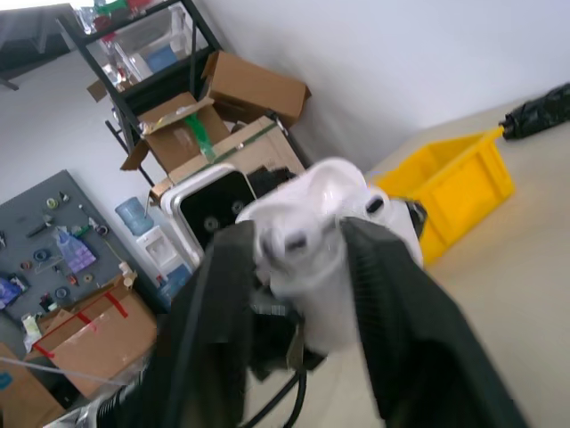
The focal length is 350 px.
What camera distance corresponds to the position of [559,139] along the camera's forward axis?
0.452 metres

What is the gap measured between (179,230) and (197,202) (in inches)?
0.74

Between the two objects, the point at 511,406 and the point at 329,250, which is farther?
the point at 329,250

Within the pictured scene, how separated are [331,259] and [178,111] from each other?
1075 mm

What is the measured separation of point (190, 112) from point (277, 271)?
1062 mm

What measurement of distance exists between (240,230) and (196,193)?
0.115 metres

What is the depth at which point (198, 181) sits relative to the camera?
19.9 centimetres

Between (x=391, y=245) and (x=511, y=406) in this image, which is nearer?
(x=511, y=406)

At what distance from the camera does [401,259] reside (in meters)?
0.073

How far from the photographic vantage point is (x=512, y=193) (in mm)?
399

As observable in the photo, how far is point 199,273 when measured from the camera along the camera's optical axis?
0.073m

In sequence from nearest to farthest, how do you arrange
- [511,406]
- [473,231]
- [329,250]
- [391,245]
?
1. [511,406]
2. [391,245]
3. [329,250]
4. [473,231]

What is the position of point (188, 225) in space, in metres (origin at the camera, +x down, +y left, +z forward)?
(0.007, 0.051, 0.199)

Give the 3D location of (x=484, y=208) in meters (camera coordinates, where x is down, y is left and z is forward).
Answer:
(-0.005, -0.232, 0.391)

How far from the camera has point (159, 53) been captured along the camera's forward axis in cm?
138.6

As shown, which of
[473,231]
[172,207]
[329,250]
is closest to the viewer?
[329,250]

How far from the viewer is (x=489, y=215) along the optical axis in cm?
38.9

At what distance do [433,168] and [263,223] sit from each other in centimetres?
44.9

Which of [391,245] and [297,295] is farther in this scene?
[297,295]

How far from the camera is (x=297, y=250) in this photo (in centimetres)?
10.4

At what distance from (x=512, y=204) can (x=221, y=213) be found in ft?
1.106

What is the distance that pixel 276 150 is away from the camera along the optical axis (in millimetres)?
1158

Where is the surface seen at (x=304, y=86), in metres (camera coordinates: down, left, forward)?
(-0.433, -0.090, 1.207)
